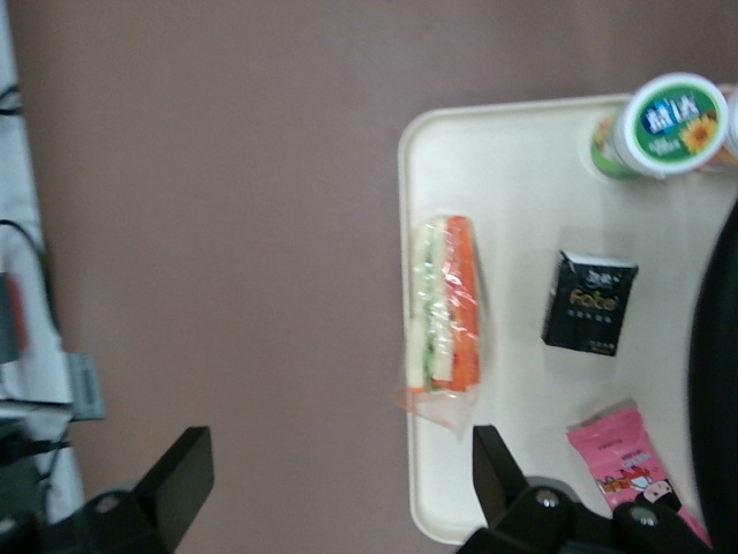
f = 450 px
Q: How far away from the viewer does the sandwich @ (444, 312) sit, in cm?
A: about 36.6 centimeters
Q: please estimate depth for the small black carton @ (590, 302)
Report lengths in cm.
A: about 32.9 centimeters
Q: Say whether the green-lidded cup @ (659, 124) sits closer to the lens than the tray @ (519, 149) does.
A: yes
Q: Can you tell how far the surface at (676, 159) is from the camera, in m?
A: about 0.255 meters
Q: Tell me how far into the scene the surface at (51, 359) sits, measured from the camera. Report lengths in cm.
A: about 47.8 centimeters
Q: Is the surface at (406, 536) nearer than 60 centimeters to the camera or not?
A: yes
